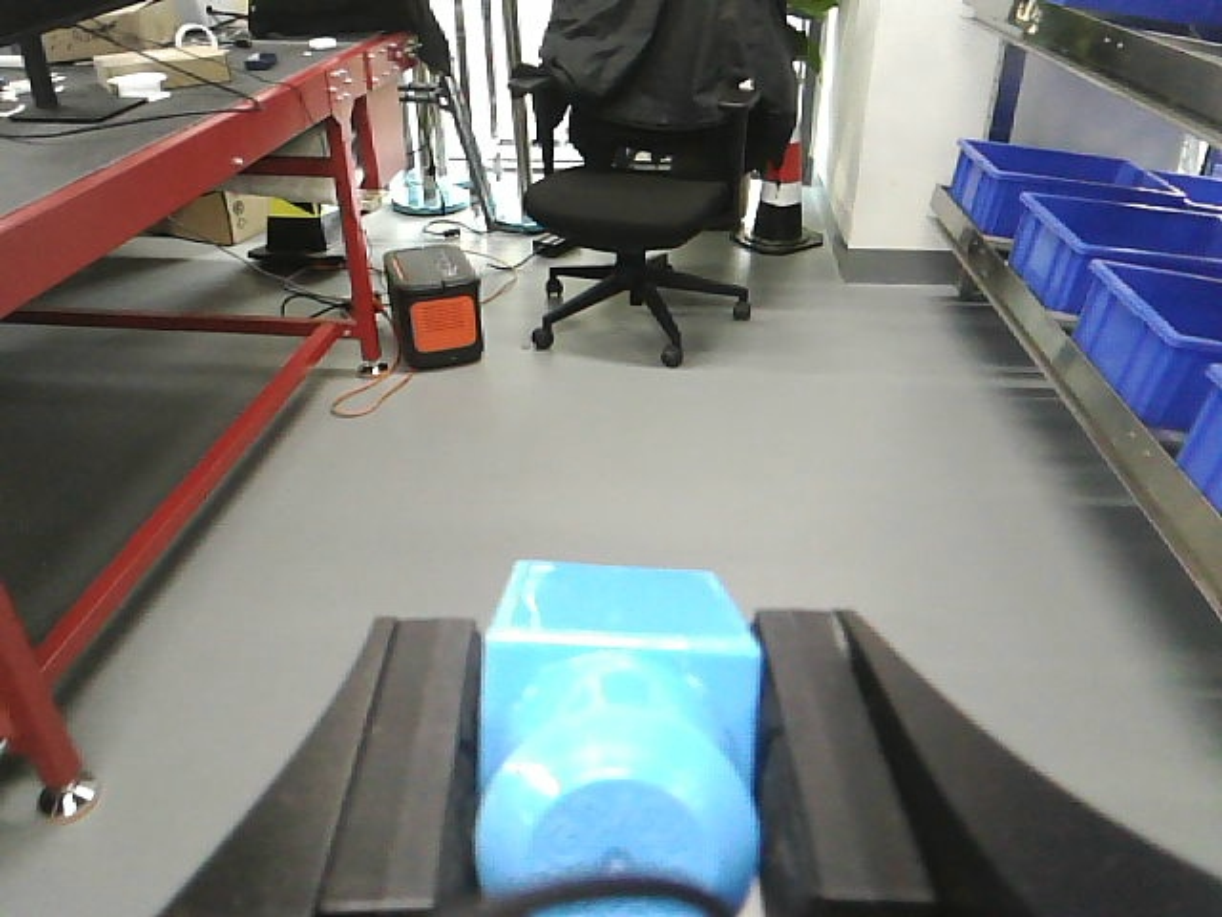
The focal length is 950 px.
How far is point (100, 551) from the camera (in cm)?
187.9
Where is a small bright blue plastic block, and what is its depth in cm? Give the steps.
Position in the image: (621, 669)
Edges: (482, 726), (754, 738)
Span in the image = √((754 - 482)² + (738 - 726)²) = 272 px
Actual span ≈ 2.8 cm
Distance = focal length · actual span / span in the image = 950 · 2.8 / 272 = 9.8 cm
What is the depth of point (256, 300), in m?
2.916
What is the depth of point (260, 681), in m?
1.583
